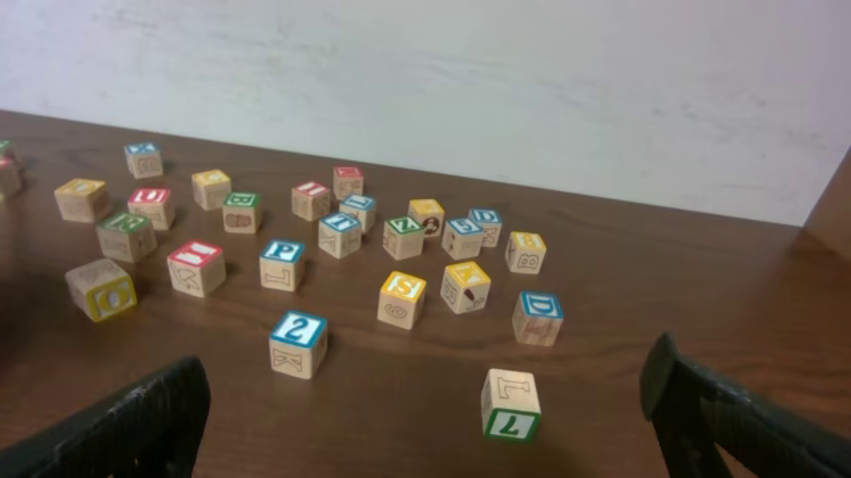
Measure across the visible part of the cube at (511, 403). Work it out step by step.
Actual size: about 4.2 cm
Edges: (511, 371), (511, 440)
Size in the image = 440 - 371 = 69 px
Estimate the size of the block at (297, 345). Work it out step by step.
Actual size: about 4.1 cm
Edges: (289, 374), (307, 314)
Size in the image = sqrt((307 - 289)^2 + (374 - 314)^2) = 63 px
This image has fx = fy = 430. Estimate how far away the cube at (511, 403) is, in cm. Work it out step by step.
Depth = focal length * actual size / size in the image = 430 * 4.2 / 69 = 26.2 cm
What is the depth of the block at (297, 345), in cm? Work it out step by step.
Depth = focal length * actual size / size in the image = 430 * 4.1 / 63 = 28.0 cm
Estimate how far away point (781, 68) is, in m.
0.535
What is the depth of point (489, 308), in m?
0.381
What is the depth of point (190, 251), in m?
0.341
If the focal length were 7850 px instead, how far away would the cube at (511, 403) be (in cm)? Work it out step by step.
Depth = focal length * actual size / size in the image = 7850 * 4.2 / 69 = 477.8 cm
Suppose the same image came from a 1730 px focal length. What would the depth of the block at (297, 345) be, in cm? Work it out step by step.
Depth = focal length * actual size / size in the image = 1730 * 4.1 / 63 = 112.6 cm
